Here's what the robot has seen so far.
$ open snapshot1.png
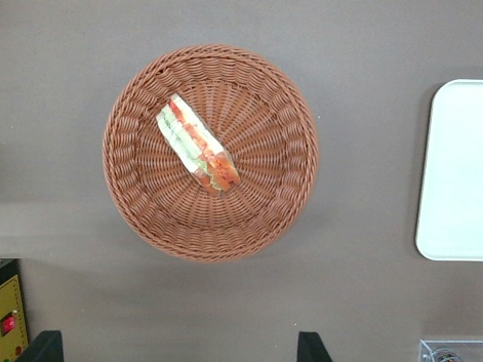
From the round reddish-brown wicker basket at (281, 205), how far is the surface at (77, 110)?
The Euclidean distance from the round reddish-brown wicker basket at (281, 205) to the surface at (77, 110) measures 33.1 cm.

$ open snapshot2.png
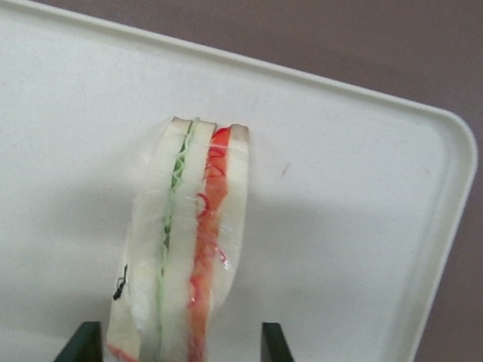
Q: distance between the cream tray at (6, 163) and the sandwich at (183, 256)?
The cream tray at (6, 163) and the sandwich at (183, 256) sit about 11.9 cm from each other.

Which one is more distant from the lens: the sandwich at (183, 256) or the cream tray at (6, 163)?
Depth comparison of the sandwich at (183, 256) and the cream tray at (6, 163): the farther is the cream tray.

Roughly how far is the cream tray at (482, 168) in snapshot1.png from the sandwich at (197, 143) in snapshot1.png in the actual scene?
The cream tray at (482, 168) in snapshot1.png and the sandwich at (197, 143) in snapshot1.png are 42.9 cm apart.

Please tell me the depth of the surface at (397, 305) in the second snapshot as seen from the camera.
The distance from the camera to the surface at (397, 305) in the second snapshot comes out to 27.5 cm.

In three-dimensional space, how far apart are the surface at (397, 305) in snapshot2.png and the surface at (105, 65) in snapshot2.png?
A string stretched from the surface at (397, 305) in snapshot2.png to the surface at (105, 65) in snapshot2.png would measure 24.2 cm.

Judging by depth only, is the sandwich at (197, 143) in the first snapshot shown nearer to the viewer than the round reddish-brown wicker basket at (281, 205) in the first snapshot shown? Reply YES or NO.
YES

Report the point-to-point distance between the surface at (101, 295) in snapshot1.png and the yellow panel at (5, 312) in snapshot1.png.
A straight line from the surface at (101, 295) in snapshot1.png to the yellow panel at (5, 312) in snapshot1.png would be 14.1 cm long.

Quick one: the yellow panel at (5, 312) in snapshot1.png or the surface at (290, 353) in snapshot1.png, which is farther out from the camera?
Comparing how far the surface at (290, 353) in snapshot1.png and the yellow panel at (5, 312) in snapshot1.png are from the camera, the farther is the surface at (290, 353) in snapshot1.png.

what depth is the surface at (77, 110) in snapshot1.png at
Relative to the camera, the surface at (77, 110) in snapshot1.png sits at a depth of 58.1 cm.

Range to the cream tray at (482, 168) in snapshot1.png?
The distance from the camera to the cream tray at (482, 168) in snapshot1.png comes out to 61.2 cm.

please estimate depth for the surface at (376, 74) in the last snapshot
The depth of the surface at (376, 74) in the last snapshot is 25.3 cm.

